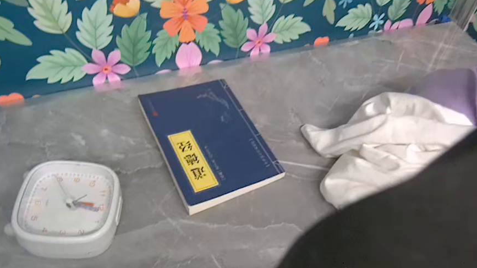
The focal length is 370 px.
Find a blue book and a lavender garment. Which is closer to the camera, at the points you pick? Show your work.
Blue book: pixel (219, 158), depth ≈ 46.6 cm
Lavender garment: pixel (469, 91), depth ≈ 39.0 cm
Comparison: 39.0 < 46.6
Answer: lavender garment
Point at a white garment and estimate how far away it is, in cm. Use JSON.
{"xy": [399, 130], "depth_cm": 40.7}
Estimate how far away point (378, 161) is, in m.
0.42
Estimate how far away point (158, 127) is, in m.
0.47
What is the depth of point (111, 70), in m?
0.55
